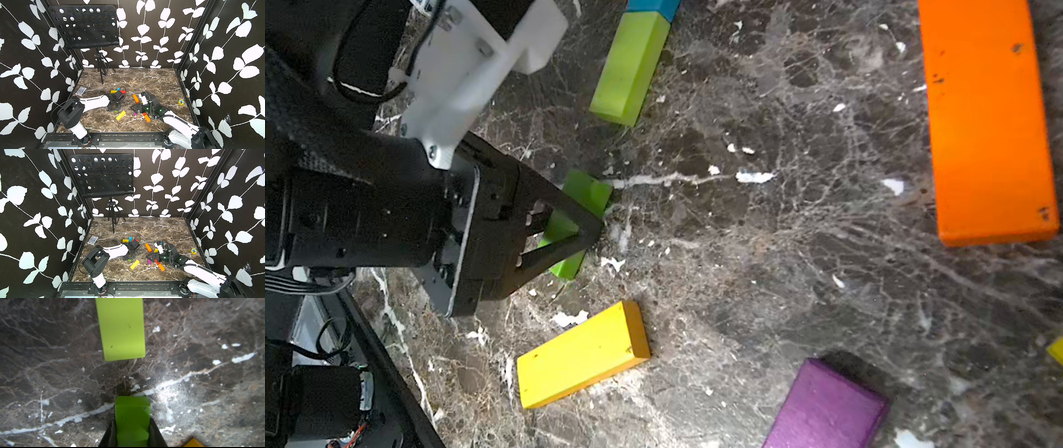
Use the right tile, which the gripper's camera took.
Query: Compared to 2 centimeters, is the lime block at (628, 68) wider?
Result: Yep.
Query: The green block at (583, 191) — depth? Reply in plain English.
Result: It's 26.8 centimeters away.
